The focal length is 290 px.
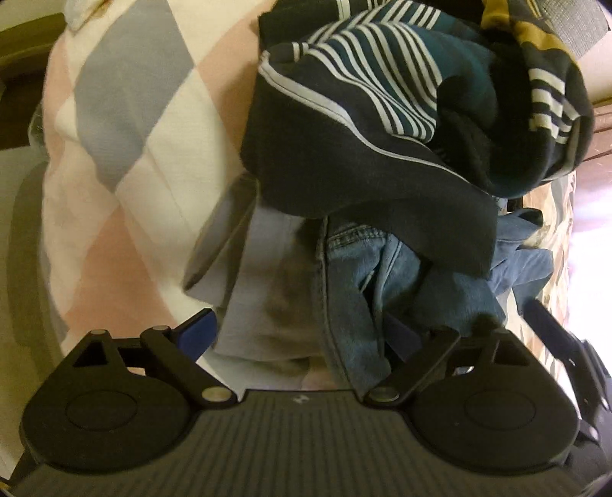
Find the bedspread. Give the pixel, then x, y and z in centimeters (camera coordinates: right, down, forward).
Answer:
[126,161], at (-13.6, -6.6, 18.5)

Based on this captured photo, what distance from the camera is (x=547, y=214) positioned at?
0.428 meters

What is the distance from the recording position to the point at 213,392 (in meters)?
0.064

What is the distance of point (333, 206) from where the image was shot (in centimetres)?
14.8

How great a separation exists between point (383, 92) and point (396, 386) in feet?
0.435

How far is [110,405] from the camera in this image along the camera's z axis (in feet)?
0.164

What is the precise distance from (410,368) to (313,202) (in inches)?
3.91

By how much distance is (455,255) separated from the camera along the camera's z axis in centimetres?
15.8

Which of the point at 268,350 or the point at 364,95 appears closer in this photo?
the point at 364,95

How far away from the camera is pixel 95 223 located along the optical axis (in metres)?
0.189

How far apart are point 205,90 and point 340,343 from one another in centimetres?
20.1

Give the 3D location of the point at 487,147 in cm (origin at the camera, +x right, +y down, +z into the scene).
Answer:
(11.4, -6.0, 14.2)

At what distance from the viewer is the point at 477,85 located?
0.395ft

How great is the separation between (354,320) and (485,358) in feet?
0.288

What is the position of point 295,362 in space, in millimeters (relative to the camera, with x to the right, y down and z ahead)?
(-7, 116, 266)

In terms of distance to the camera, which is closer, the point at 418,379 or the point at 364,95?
the point at 418,379

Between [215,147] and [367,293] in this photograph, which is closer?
[367,293]

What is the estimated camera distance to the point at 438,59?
113 mm
